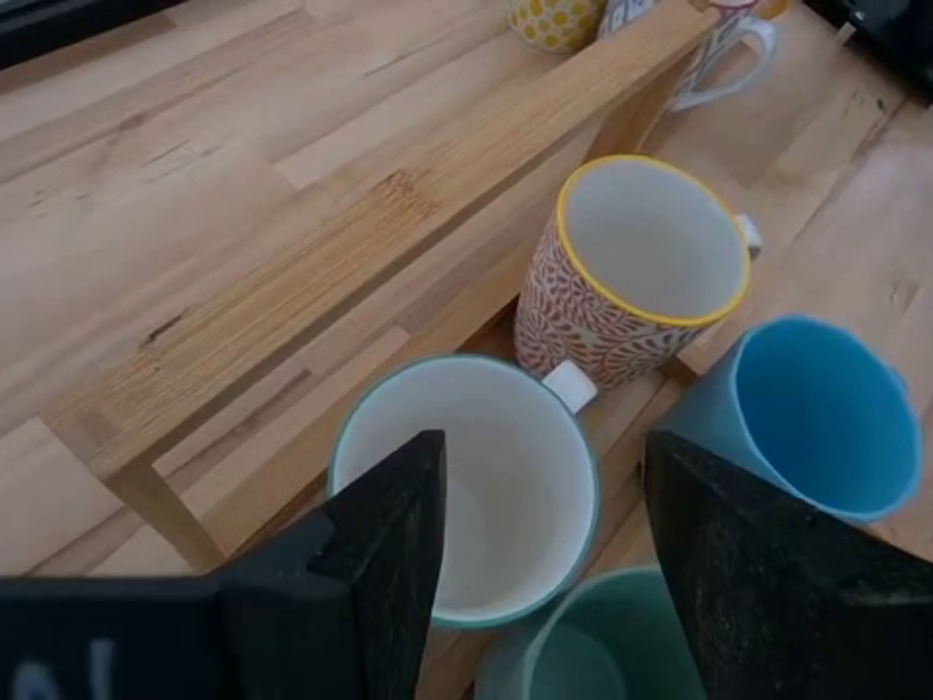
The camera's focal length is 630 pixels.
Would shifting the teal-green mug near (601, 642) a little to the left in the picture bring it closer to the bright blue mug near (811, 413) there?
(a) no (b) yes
a
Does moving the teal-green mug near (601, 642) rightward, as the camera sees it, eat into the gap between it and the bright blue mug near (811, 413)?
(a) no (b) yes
b
